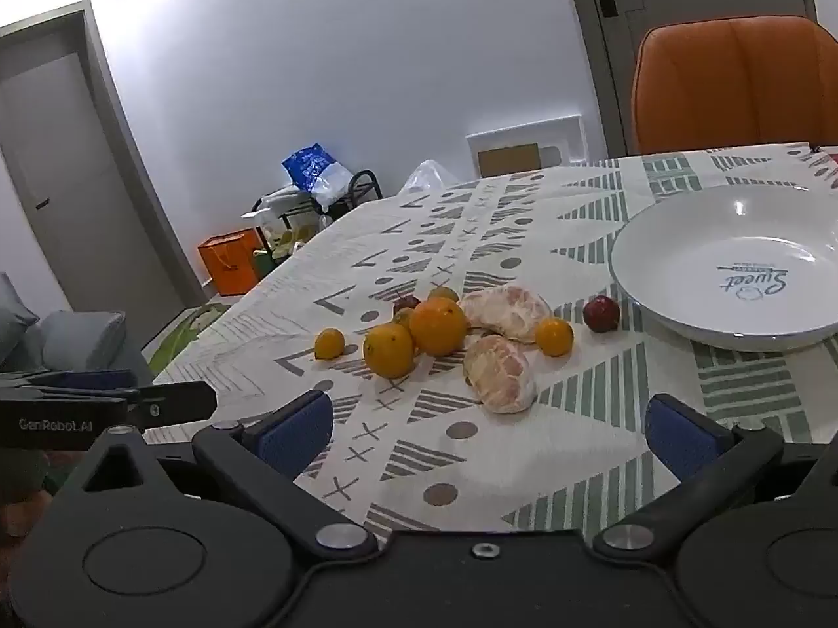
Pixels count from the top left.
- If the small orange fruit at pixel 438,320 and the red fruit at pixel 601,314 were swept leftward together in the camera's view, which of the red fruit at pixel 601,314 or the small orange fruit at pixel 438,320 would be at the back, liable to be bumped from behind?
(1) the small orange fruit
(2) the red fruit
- (2)
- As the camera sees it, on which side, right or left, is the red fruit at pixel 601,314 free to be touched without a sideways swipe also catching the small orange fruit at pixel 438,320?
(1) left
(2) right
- (2)
